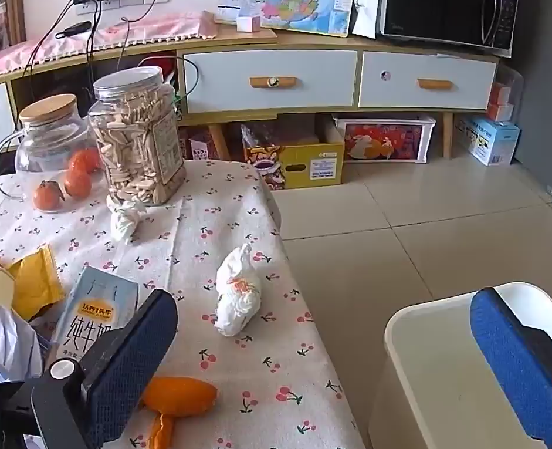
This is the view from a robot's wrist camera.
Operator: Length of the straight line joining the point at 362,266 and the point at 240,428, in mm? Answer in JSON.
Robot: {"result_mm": 604}
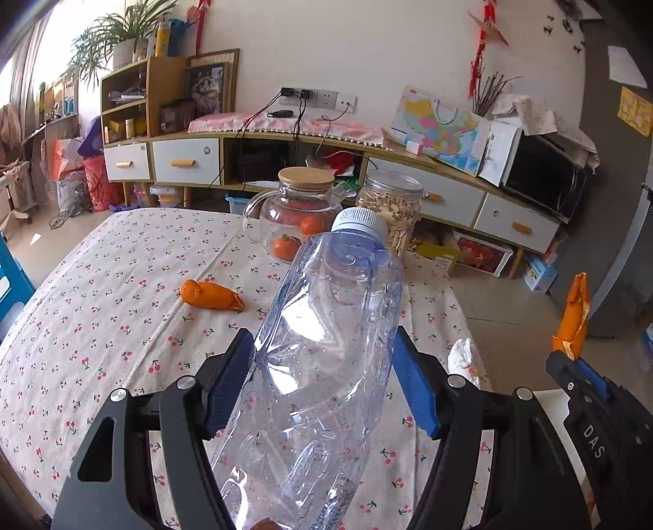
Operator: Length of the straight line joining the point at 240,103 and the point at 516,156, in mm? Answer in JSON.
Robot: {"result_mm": 1200}
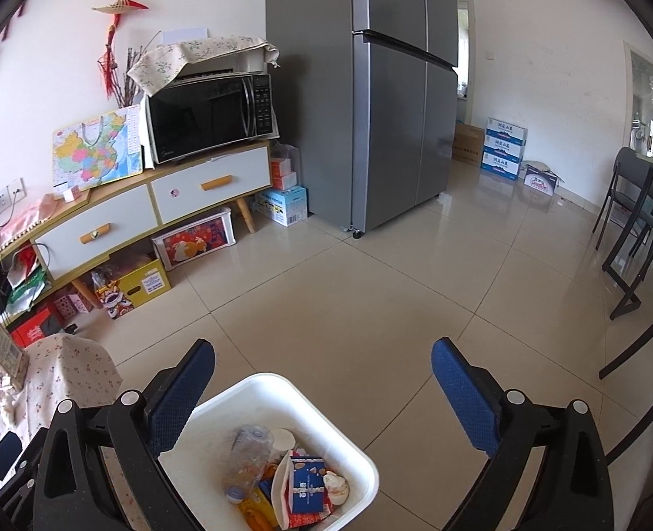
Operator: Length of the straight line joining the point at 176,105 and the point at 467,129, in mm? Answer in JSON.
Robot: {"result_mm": 2589}
